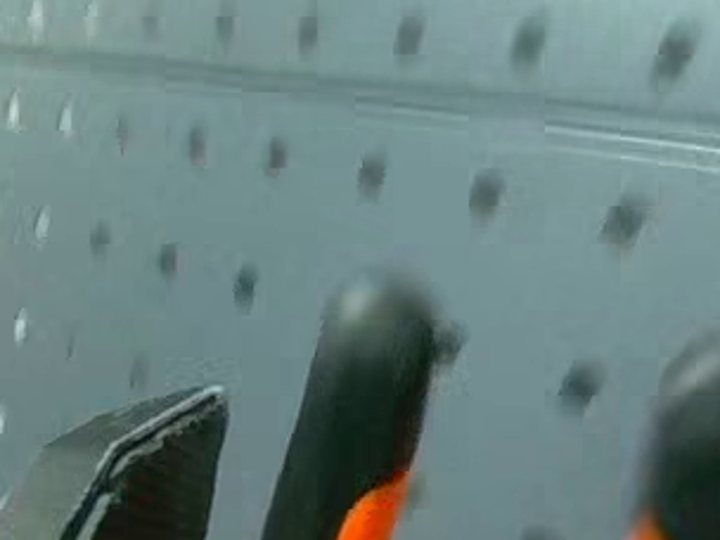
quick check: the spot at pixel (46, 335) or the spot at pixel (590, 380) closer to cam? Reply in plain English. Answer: Between the spot at pixel (46, 335) and the spot at pixel (590, 380), the one that comes first in depth is the spot at pixel (590, 380).
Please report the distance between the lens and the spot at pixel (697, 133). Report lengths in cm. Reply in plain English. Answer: Looking through the camera, the spot at pixel (697, 133) is about 13.1cm away.
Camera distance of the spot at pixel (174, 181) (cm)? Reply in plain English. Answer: The spot at pixel (174, 181) sits 20.2cm from the camera.
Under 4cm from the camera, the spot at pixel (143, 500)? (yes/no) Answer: No.
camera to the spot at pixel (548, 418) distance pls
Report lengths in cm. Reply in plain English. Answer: The distance from the camera to the spot at pixel (548, 418) is 13.8cm.
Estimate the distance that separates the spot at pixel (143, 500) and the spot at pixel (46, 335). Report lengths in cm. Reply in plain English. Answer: Going straight from the spot at pixel (143, 500) to the spot at pixel (46, 335) covers 15.3cm.
